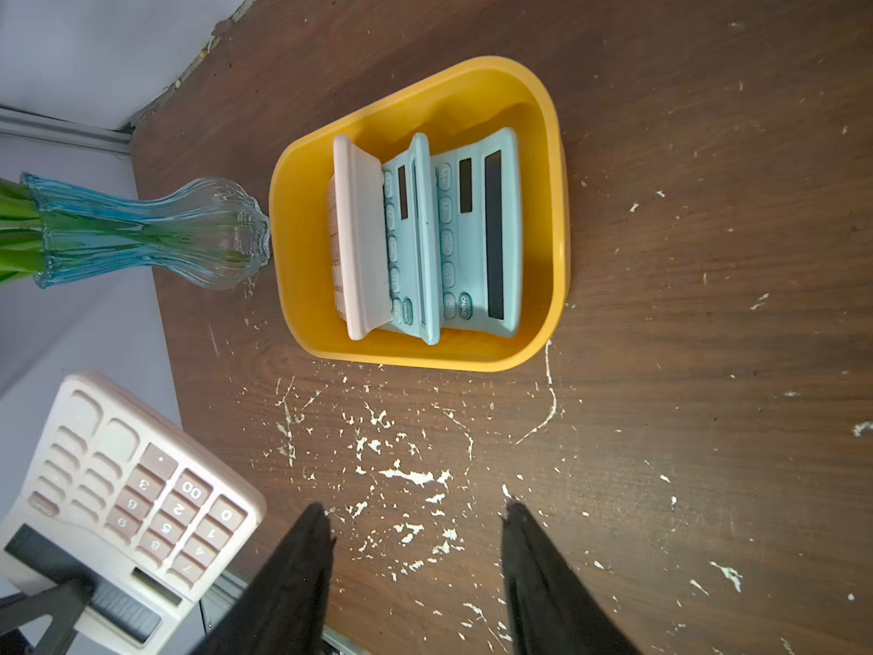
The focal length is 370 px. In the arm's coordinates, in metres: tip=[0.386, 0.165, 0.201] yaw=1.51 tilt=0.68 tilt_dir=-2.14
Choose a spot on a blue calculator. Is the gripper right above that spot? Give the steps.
Blue calculator: at (476, 171)
Spot straight below the gripper: (576, 363)
Gap right in the image ≈ -0.062 m
Gap up in the image ≈ 0.116 m
Image right, in the arm's axes = (cos(yaw), sin(yaw)) = (cos(1.51), sin(1.51)) = (0.061, 0.998)
Image up, in the arm's axes = (-sin(yaw), cos(yaw)) = (-0.998, 0.061)
Move = gap right × image right + gap up × image up = -0.062 × (0.061, 0.998) + 0.116 × (-0.998, 0.061) = (-0.120, -0.055) m
New position = tip + move = (0.386, 0.165) + (-0.120, -0.055) = (0.266, 0.110) m
Length of the move = √((-0.120)² + (-0.055)²) = 0.132 m
Lined up (within 0.02 m)? 0.132 ≥ 0.02, so no
